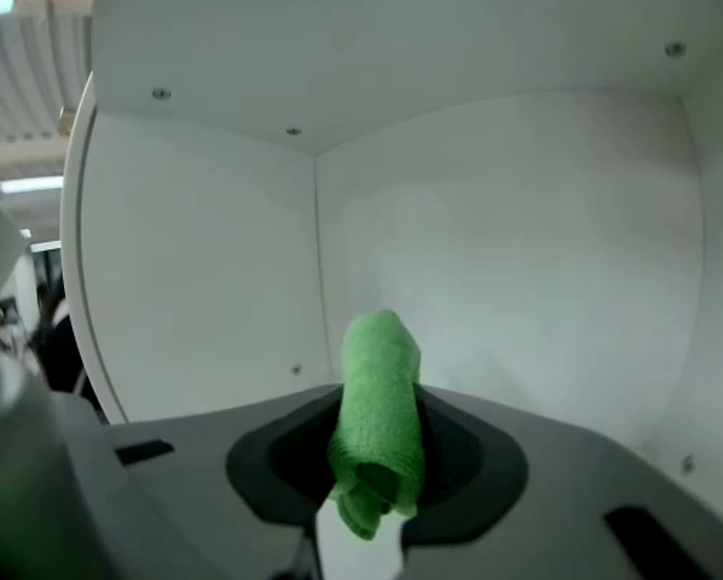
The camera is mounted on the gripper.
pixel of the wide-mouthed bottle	Not in this picture.
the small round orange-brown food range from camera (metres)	Not in view.
